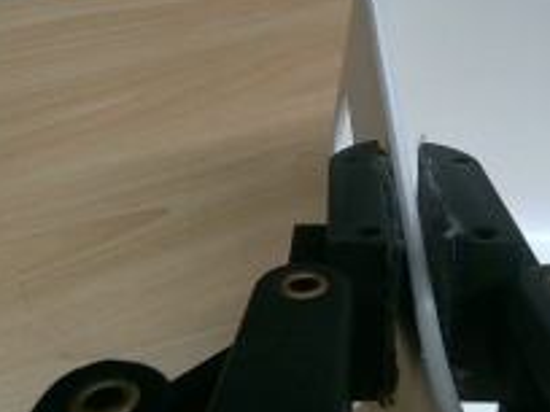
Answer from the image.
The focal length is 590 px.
how far away is point (x=341, y=302) from the camera in this shot
Approximately 2.7 inches
Does point (x=513, y=311) fall at a range of less than 1.9 inches from the camera? (Y/N)
N
Work out how far point (x=524, y=98) is from the camera's viewpoint.
Approximately 8.7 inches
How far is point (x=478, y=14) from where the picture was taken?
Approximately 7.9 inches
is point (x=141, y=359) more distant from the lens than point (x=287, y=397)
(Y/N)
Y
How much is the distance from point (x=200, y=273) to point (x=478, y=14)?
Approximately 5.9 inches
